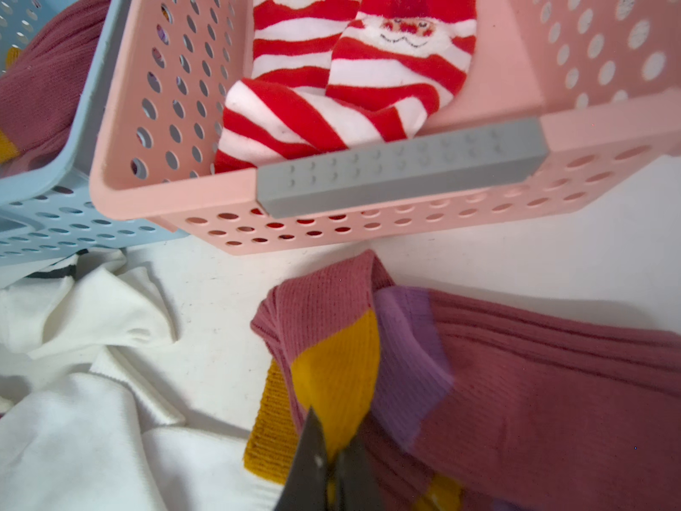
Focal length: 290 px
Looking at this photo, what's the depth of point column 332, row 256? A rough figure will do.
I'd estimate 0.16 metres.
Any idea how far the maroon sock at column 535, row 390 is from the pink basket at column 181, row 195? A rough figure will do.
My estimate is 0.14 metres.
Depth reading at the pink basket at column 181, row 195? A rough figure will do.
That's 0.09 metres.
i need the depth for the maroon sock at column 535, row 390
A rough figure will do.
Looks like 0.11 metres.
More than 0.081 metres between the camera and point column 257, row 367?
Yes
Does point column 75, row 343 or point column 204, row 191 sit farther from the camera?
Point column 75, row 343 is the more distant one.
